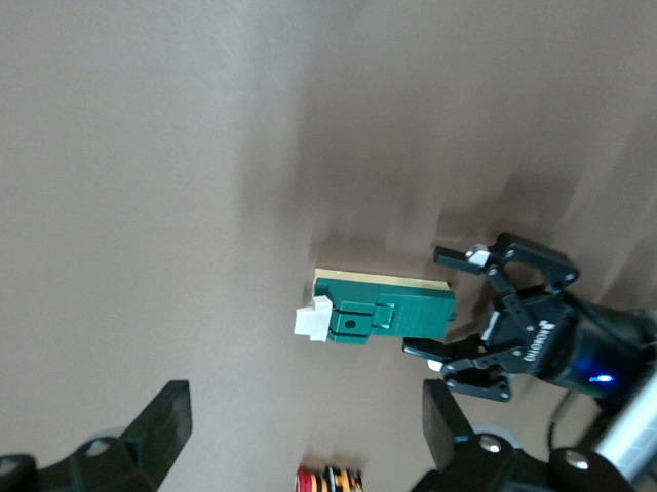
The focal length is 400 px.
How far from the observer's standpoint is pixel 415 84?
28.5 cm

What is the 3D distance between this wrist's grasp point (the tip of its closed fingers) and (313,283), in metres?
0.181

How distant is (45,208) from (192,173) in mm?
120

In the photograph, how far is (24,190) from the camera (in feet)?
0.985

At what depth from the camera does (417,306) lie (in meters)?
0.333

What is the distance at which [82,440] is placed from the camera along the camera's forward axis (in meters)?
0.416

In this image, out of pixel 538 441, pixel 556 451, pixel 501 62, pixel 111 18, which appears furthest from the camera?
pixel 538 441

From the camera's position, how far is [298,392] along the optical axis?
0.406 meters

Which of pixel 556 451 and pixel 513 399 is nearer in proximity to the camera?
pixel 556 451

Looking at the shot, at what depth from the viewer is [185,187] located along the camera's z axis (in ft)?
1.006

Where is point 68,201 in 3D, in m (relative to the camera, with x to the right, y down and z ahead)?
(-0.204, -0.036, 0.306)

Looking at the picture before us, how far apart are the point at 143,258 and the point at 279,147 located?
0.149m

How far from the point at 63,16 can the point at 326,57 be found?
0.172 meters

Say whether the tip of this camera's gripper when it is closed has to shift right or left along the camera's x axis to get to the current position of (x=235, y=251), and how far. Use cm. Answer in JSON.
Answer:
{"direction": "left", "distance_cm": 6.9}

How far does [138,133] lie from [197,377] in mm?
234

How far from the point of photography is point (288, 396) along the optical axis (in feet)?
1.337

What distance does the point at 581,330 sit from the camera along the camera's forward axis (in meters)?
0.301

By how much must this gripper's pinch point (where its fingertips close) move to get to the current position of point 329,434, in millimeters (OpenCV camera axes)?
(8, 146, 272)

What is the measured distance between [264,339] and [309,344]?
43 millimetres

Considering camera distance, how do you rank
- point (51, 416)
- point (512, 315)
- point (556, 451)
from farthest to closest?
1. point (51, 416)
2. point (512, 315)
3. point (556, 451)

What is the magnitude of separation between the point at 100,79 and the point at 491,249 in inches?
11.85

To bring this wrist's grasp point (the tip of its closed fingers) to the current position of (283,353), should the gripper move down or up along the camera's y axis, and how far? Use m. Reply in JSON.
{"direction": "down", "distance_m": 0.042}

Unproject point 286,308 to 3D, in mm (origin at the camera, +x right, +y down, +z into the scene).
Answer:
(-40, 55, 360)

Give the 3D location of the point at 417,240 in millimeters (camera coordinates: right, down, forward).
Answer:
(73, -6, 339)

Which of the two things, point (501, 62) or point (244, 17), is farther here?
point (501, 62)

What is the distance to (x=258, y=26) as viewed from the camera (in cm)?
26.3
